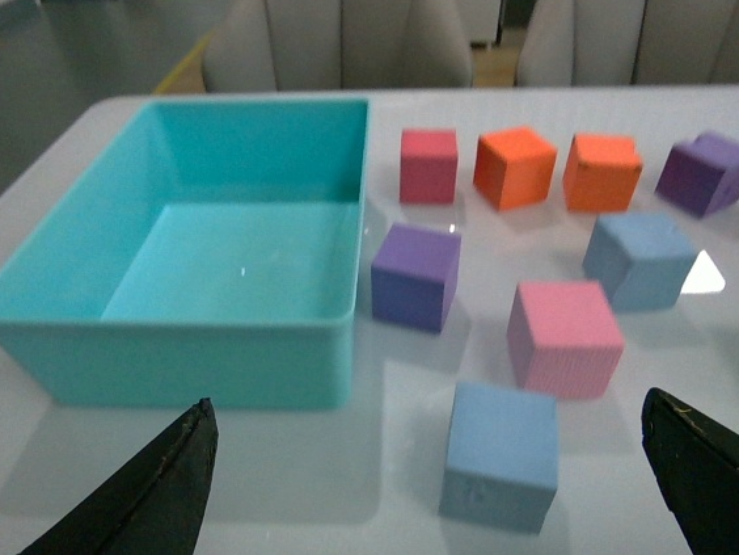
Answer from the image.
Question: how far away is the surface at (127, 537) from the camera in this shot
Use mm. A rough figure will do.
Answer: Roughly 69 millimeters

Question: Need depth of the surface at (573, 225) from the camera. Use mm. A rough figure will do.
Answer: Roughly 538 millimeters

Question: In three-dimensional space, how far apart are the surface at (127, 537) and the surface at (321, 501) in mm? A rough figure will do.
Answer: Roughly 279 millimeters

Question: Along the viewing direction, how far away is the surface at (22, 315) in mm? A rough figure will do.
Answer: Roughly 350 millimeters

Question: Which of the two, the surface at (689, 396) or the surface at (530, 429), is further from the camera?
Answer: The surface at (689, 396)

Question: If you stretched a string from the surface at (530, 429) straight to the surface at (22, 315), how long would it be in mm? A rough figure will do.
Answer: Roughly 335 millimeters

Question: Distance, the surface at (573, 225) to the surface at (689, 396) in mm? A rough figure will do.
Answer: Roughly 215 millimeters

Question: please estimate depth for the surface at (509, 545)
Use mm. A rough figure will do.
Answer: Roughly 303 millimeters

